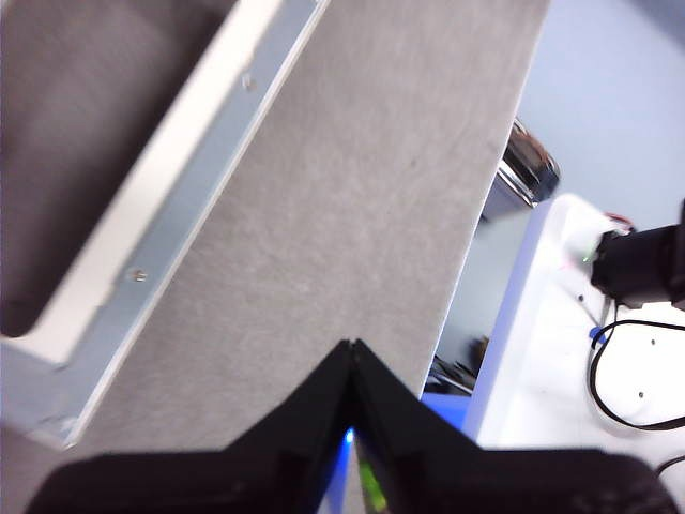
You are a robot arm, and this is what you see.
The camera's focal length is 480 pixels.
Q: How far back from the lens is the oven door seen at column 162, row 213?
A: 24.4 cm.
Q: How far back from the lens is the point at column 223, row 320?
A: 29.6 cm.
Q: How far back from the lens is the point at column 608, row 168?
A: 163.7 cm.
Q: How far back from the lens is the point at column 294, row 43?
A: 27.7 cm.
